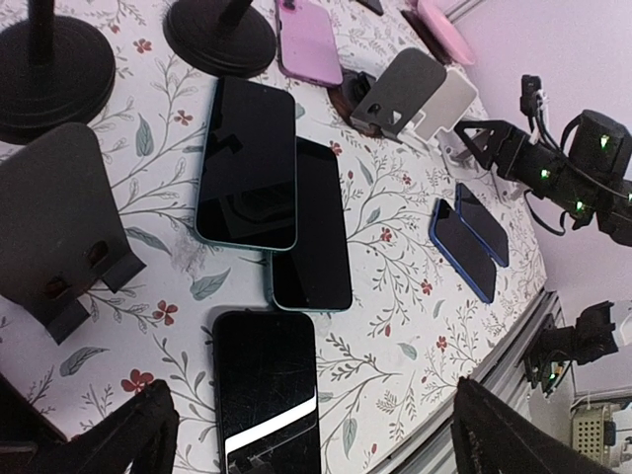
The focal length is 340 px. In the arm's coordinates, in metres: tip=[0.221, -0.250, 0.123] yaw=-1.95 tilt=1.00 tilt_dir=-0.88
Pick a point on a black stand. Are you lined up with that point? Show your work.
Black stand: at (224, 39)
Spot straight below the gripper: (198, 378)
Gap right in the picture ≈ -0.022 m (measured parallel to the ground, though from here the point appears right of the landing spot)
Gap up in the picture ≈ 0.264 m
Picture right, in the arm's axes = (cos(yaw), sin(yaw)) = (cos(-1.95), sin(-1.95)) = (-0.370, -0.929)
Picture up, in the arm's axes = (-sin(yaw), cos(yaw)) = (0.929, -0.370)
Move = gap right * picture right + gap up * picture up = -0.022 * (-0.370, -0.929) + 0.264 * (0.929, -0.370) = (0.253, -0.077) m
Target = tip + move = (0.221, -0.250) + (0.253, -0.077) = (0.474, -0.327) m
Length of the move = sqrt(0.253^2 + (-0.077)^2) = 0.264 m
Lined up (within 0.02 m)? 0.264 >= 0.02, so no
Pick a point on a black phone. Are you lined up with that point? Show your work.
Black phone: at (264, 351)
Spot straight below the gripper: (198, 378)
Gap right in the picture ≈ 0.039 m
Gap up in the picture ≈ 0.020 m
Picture right, in the arm's axes = (cos(yaw), sin(yaw)) = (cos(-1.95), sin(-1.95)) = (-0.370, -0.929)
Picture up, in the arm's axes = (-sin(yaw), cos(yaw)) = (0.929, -0.370)
Move = gap right * picture right + gap up * picture up = 0.039 * (-0.370, -0.929) + 0.020 * (0.929, -0.370) = (0.004, -0.044) m
Target = tip + move = (0.221, -0.250) + (0.004, -0.044) = (0.225, -0.294) m
Length of the move = sqrt(0.004^2 + (-0.044)^2) = 0.044 m
Lined up (within 0.02 m)? 0.044 >= 0.02, so no
